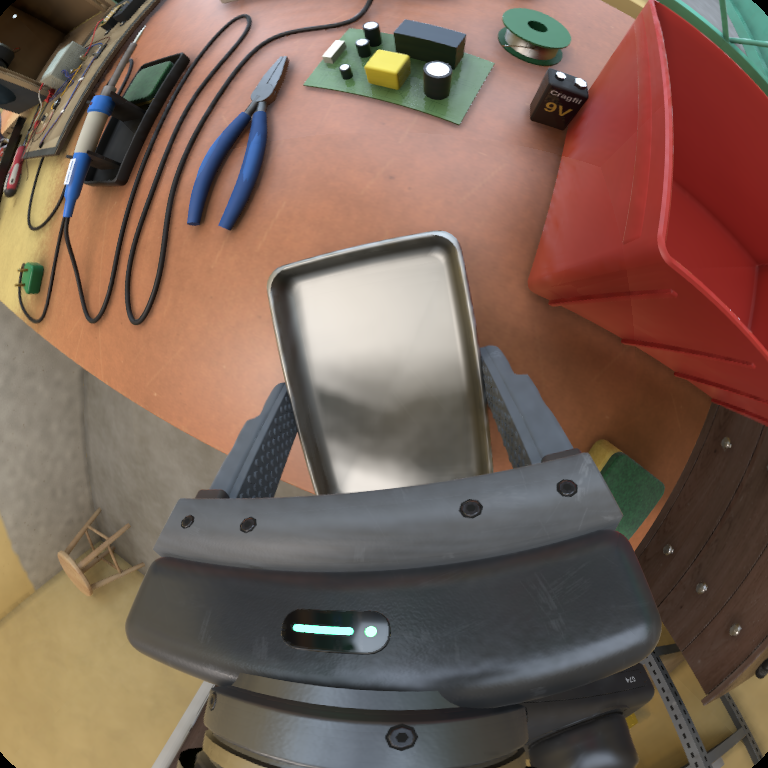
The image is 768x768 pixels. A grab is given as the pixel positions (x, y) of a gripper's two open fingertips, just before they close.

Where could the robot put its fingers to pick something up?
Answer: [[206, 144], [289, 154]]

